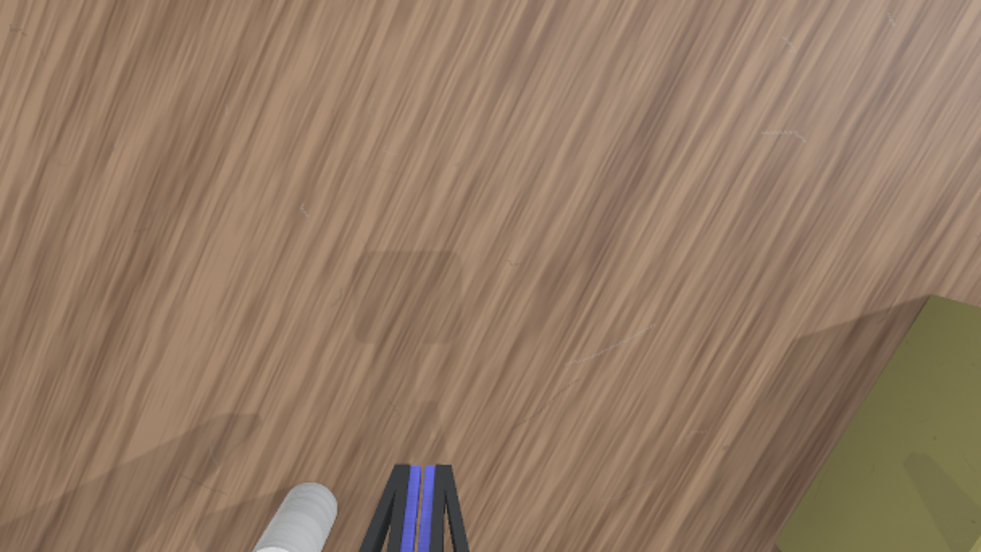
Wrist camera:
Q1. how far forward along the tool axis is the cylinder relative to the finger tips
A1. approximately 2.9 centimeters

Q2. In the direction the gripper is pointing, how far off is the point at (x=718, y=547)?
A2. approximately 5.1 centimeters

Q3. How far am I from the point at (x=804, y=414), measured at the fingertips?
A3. approximately 15.4 centimeters

